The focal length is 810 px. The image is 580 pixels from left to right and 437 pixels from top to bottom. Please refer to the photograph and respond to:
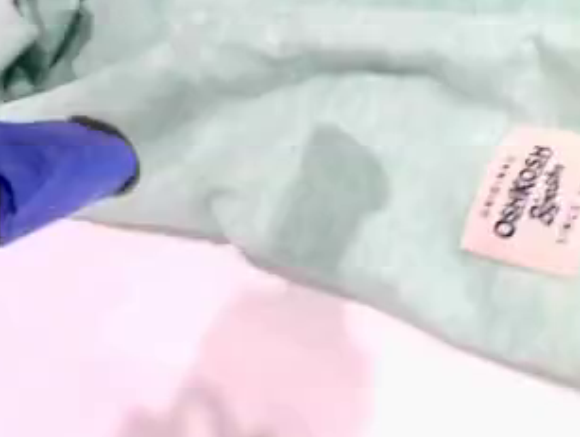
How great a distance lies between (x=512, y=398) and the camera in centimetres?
15.1

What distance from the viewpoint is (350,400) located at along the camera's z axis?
0.165 meters

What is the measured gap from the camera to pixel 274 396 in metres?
0.174

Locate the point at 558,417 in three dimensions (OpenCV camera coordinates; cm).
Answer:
(4.5, 3.7, 14.8)

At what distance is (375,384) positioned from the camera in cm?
16.3

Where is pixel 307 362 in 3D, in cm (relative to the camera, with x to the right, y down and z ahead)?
(0.3, 3.3, 17.0)

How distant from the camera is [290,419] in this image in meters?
0.172

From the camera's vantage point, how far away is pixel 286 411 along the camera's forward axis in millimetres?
172

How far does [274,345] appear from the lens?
174 mm

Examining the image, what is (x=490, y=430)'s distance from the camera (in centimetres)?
15.3

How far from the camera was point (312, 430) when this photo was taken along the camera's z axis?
169mm
